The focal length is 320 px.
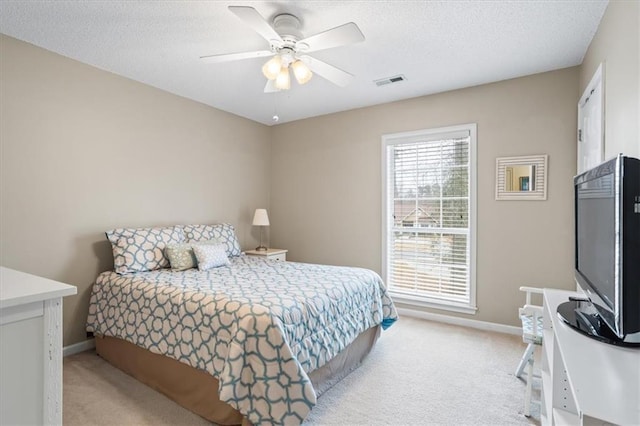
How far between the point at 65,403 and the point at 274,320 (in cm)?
159

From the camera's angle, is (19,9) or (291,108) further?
(291,108)

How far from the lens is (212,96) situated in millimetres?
3699

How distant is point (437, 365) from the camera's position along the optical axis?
2639 millimetres

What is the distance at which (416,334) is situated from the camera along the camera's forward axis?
10.8 ft

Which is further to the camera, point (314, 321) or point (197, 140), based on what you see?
point (197, 140)

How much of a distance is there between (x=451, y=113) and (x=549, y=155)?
1.04m

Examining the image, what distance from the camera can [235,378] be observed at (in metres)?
1.68

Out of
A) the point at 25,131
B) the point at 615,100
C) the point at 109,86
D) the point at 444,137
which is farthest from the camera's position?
the point at 444,137

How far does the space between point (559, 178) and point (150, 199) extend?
4.07m

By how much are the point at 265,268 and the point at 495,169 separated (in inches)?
100

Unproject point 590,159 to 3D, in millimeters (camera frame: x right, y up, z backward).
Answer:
(2089, 413, -2484)

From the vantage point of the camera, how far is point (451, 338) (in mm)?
3178

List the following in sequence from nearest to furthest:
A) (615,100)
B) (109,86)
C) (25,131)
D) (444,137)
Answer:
(615,100) < (25,131) < (109,86) < (444,137)

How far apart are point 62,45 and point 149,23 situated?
930mm

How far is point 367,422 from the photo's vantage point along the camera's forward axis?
1.94 meters

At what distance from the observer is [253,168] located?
4.69 metres

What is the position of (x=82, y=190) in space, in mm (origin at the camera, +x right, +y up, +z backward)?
(-2130, 202, -2885)

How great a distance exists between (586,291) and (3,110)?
12.9 feet

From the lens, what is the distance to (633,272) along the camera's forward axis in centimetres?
101

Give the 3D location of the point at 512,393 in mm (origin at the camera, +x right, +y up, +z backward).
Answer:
(1332, -1249, -2227)

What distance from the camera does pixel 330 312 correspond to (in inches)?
88.6
